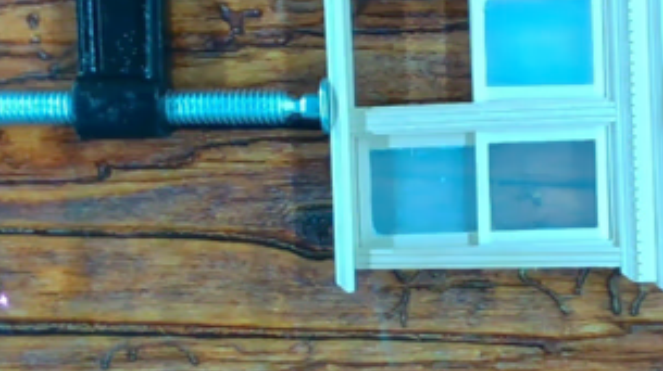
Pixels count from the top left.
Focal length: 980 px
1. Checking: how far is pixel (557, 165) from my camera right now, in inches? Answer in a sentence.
Pixel (557, 165) has a depth from the camera of 17.2 inches.
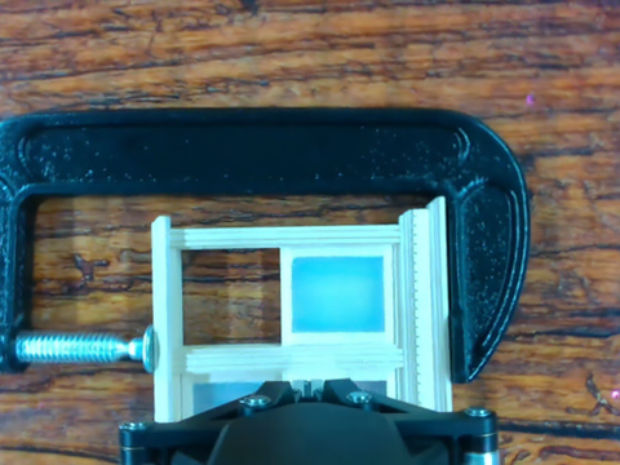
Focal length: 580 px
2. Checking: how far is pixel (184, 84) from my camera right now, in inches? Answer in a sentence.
Pixel (184, 84) has a depth from the camera of 12.6 inches.
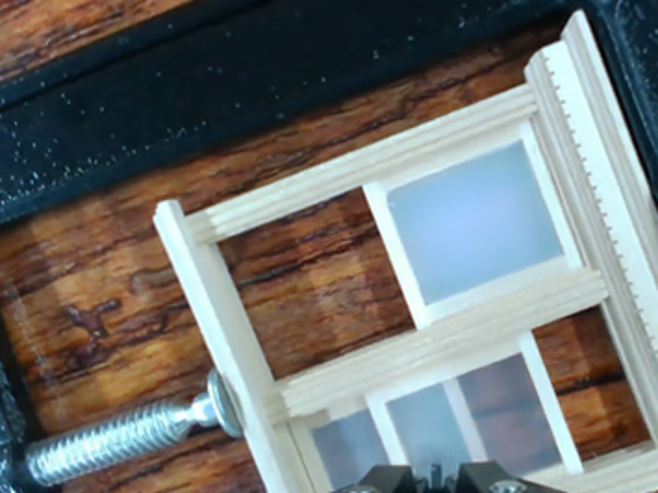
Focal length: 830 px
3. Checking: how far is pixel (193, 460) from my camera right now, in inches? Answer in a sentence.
Pixel (193, 460) has a depth from the camera of 11.9 inches.
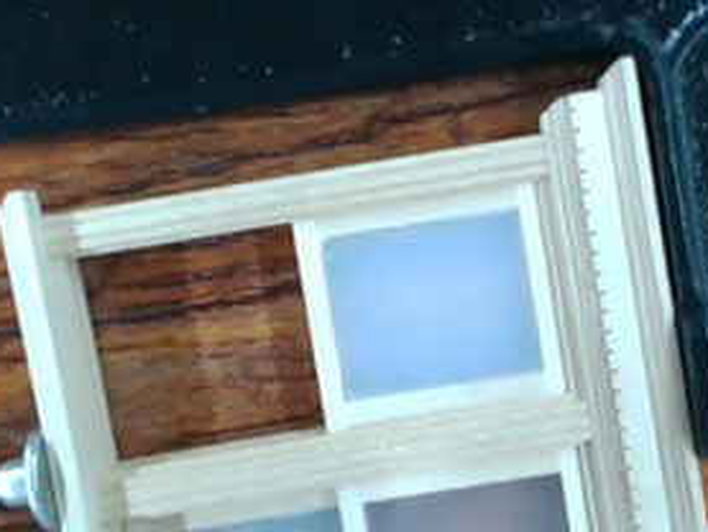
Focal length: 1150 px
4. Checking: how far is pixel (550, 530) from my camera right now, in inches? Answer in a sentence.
Pixel (550, 530) has a depth from the camera of 11.1 inches.
